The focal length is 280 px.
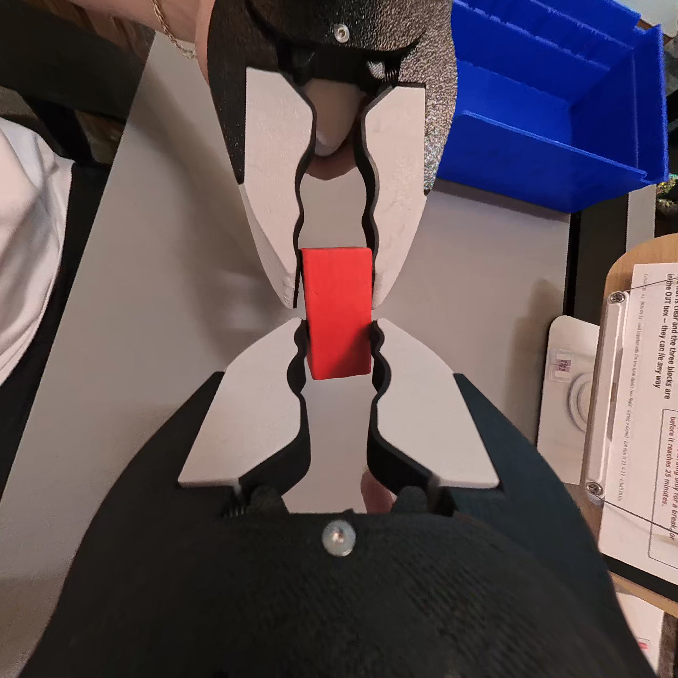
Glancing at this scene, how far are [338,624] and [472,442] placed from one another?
4.8 cm

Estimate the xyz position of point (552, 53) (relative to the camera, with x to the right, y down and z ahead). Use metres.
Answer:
(0.292, -0.389, 0.388)

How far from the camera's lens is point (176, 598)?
0.141 feet

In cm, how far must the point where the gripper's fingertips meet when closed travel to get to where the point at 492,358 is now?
30.9

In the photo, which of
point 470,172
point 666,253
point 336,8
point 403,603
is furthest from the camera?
point 470,172

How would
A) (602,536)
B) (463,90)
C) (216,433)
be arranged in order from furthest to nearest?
(463,90), (602,536), (216,433)

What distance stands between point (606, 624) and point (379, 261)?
0.388 ft

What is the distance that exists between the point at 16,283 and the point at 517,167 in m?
0.549

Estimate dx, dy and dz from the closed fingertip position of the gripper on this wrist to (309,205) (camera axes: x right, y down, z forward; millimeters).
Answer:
(-35, -147, 186)

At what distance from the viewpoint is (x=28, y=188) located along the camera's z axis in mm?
261

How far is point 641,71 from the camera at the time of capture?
1.204ft

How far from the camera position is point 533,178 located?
356 millimetres

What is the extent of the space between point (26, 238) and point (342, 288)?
13.76 inches

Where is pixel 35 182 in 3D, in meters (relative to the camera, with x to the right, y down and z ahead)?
(-0.301, -0.156, 0.282)

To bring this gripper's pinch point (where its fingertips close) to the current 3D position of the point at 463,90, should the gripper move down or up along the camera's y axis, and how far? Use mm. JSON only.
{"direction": "up", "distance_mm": 340}

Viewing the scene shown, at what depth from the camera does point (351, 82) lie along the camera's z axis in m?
0.126

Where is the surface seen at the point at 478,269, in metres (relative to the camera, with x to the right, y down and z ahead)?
(0.188, -0.093, 0.382)

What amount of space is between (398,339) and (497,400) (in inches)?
12.98

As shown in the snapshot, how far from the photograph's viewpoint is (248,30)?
105mm

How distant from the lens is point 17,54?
292 mm

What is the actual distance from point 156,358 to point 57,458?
11.4cm

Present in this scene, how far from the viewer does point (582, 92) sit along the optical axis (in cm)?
43.1

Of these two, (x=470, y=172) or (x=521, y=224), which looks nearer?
(x=470, y=172)

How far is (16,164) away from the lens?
25.4 cm

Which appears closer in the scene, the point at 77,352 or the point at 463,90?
the point at 77,352

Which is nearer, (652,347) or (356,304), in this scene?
(356,304)

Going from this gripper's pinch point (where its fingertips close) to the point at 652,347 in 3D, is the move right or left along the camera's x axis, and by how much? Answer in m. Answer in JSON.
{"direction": "right", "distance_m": 0.300}
